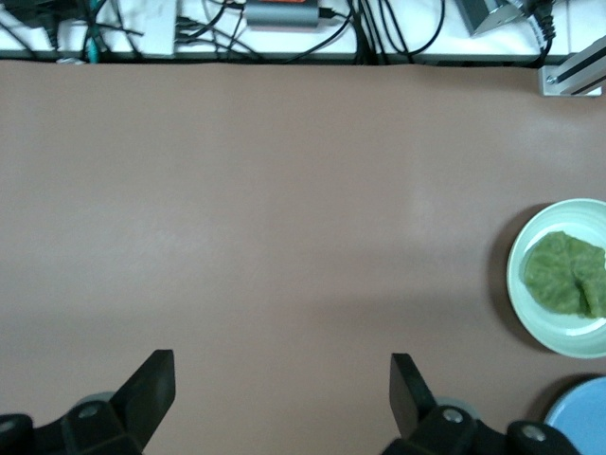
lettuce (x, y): [566, 273]
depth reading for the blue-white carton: Blue-white carton not found.
